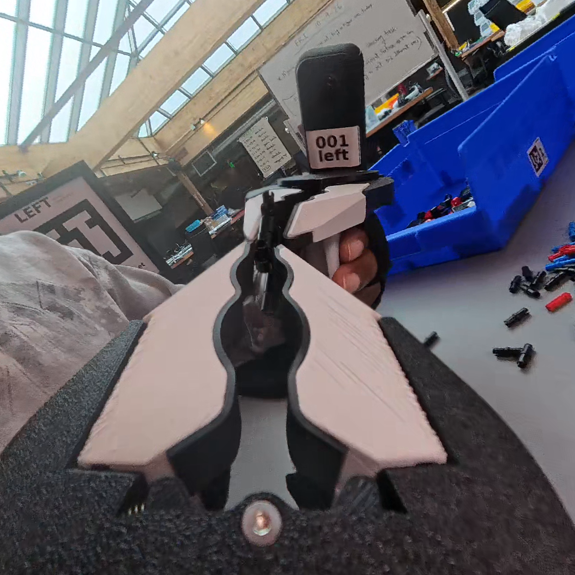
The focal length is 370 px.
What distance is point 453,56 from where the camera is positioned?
4943mm

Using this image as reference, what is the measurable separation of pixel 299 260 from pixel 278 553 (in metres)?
0.084

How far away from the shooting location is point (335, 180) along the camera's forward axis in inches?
9.71

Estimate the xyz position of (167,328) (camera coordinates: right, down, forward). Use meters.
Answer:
(-0.030, 0.010, 0.091)

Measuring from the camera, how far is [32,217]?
2.287ft

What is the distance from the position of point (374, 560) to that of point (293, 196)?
0.627 ft

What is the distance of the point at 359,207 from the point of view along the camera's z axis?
0.193m

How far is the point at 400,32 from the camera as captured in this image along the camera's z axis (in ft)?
7.095

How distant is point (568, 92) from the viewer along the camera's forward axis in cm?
47.3

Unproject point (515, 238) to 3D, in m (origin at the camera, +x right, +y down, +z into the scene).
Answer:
(0.205, -0.045, 0.350)

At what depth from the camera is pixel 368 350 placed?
0.088 metres

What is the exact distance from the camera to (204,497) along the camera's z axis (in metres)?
0.269

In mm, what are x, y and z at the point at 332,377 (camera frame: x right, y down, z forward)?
(9, 19, 80)

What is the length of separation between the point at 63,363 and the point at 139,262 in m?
0.570

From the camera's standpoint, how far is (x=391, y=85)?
227.6cm
